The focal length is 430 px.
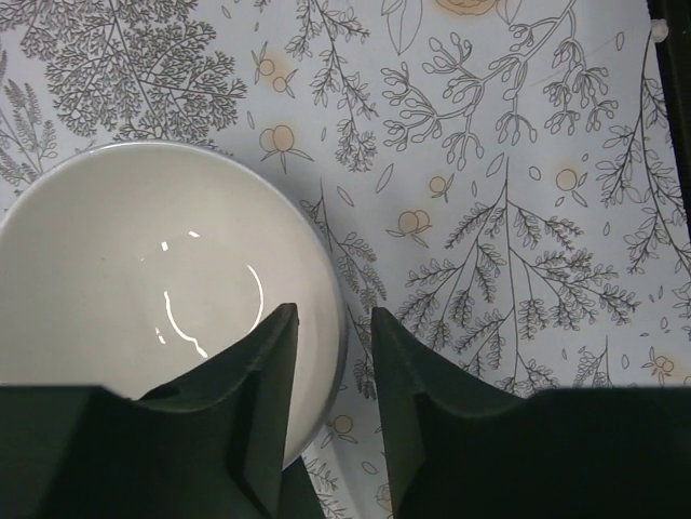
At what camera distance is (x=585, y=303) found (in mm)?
187

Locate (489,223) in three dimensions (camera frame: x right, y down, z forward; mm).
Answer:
(67, -17, 184)

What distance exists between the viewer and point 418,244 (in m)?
0.19

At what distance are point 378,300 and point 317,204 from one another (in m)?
0.05

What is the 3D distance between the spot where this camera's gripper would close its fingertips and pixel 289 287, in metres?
0.03

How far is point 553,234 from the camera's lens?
183 millimetres

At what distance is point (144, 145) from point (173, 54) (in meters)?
0.08

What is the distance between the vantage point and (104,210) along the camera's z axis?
14.6 centimetres

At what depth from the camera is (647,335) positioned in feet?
0.61

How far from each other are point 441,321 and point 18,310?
16.2cm

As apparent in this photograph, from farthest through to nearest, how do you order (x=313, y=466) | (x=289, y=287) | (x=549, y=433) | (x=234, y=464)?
1. (x=313, y=466)
2. (x=289, y=287)
3. (x=234, y=464)
4. (x=549, y=433)

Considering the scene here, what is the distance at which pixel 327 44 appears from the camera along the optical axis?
0.583 ft

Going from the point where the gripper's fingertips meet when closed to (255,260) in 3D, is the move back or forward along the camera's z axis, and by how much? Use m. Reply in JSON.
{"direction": "forward", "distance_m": 0.027}

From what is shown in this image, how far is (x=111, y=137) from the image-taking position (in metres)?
0.19

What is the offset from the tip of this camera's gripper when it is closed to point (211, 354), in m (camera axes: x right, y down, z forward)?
(-0.055, 0.022, 0.039)

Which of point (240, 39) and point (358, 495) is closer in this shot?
point (240, 39)

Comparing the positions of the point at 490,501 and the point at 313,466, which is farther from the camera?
the point at 313,466

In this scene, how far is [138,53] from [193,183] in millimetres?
80

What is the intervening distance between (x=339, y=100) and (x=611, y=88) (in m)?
0.11

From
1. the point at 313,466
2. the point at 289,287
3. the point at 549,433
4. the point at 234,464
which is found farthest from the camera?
the point at 313,466

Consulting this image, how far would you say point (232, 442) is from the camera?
0.06 meters

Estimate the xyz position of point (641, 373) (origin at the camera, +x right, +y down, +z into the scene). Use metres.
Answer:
(0.138, 0.050, 0.190)

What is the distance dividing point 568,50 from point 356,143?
95mm

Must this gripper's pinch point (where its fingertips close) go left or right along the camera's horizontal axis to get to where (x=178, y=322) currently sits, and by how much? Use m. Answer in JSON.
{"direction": "left", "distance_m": 0.068}

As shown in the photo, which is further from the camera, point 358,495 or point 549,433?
point 358,495

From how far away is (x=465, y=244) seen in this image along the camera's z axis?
186mm

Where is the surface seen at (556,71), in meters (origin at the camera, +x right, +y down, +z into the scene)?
(0.092, -0.080, 0.175)
